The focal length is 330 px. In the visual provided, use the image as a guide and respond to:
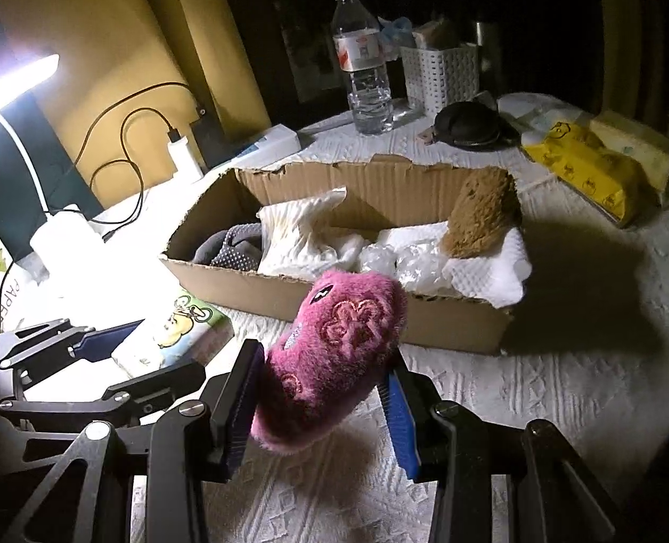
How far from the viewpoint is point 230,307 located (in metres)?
0.27

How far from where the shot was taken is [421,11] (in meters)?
0.41

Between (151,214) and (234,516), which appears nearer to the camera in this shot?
(234,516)

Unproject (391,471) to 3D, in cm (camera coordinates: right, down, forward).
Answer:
(3.5, 11.9, 16.8)

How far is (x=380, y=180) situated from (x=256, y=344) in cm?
19.9

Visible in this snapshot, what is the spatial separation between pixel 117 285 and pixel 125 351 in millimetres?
219

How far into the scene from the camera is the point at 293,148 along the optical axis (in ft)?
1.47

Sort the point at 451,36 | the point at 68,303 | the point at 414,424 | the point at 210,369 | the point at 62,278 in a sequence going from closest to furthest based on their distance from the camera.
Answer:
the point at 414,424
the point at 210,369
the point at 68,303
the point at 62,278
the point at 451,36

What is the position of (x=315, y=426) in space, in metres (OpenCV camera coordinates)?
(-0.006, 0.050, 0.098)

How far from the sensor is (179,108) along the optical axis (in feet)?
1.24

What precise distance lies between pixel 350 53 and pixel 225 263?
31.5 cm

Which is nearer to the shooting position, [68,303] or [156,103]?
[68,303]

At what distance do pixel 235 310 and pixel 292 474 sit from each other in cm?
14.9

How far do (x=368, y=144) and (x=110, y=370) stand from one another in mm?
416

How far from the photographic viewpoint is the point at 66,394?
228 millimetres

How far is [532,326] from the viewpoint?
211mm

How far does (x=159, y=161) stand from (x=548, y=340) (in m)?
0.52

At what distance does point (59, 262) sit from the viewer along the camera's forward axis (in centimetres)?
34.2

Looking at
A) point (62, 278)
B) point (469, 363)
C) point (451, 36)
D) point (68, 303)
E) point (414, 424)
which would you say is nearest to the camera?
point (414, 424)

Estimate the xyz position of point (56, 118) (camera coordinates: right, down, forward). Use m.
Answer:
(-0.393, -0.216, 0.302)

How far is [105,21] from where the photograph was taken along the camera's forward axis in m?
0.23

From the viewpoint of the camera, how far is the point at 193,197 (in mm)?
416

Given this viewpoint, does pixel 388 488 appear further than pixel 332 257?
No
